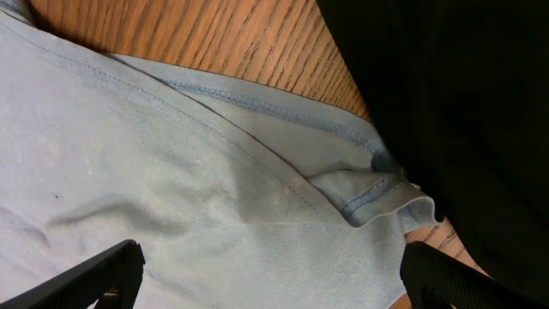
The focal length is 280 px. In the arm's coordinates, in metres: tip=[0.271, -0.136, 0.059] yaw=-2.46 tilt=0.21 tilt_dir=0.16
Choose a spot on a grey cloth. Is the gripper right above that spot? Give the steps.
Grey cloth: pixel (182, 159)
Going straight down, the gripper lands at: (293, 181)
Error right in the picture ≈ -0.069 m
Error up in the picture ≈ 0.006 m
Picture right, in the arm's axes = (cos(yaw), sin(yaw)) = (cos(-2.46), sin(-2.46)) = (-0.777, -0.630)
Picture up, in the arm's axes = (-sin(yaw), cos(yaw)) = (0.630, -0.777)
Move = error right × picture right + error up × picture up = -0.069 × (-0.777, -0.630) + 0.006 × (0.630, -0.777) = (0.057, 0.039) m
Goal = tip + move = (0.271, -0.136) + (0.057, 0.039) = (0.328, -0.097) m
Distance to move = √(0.057² + 0.039²) = 0.069 m
Lined up (within 0.02 m)? 0.069 ≥ 0.02, so no
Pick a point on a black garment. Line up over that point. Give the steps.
Black garment: pixel (447, 57)
Going straight down, the gripper lands at: (293, 181)
Error right in the picture ≈ 0.066 m
Error up in the picture ≈ 0.066 m
Picture right, in the arm's axes = (cos(yaw), sin(yaw)) = (cos(-2.46), sin(-2.46)) = (-0.777, -0.630)
Picture up, in the arm's axes = (-sin(yaw), cos(yaw)) = (0.630, -0.777)
Move = error right × picture right + error up × picture up = 0.066 × (-0.777, -0.630) + 0.066 × (0.630, -0.777) = (-0.010, -0.093) m
Goal = tip + move = (0.271, -0.136) + (-0.010, -0.093) = (0.261, -0.229) m
Distance to move = √((-0.010)² + (-0.093)²) = 0.094 m
Lined up before the move (within 0.02 m)? 0.094 ≥ 0.02, so no
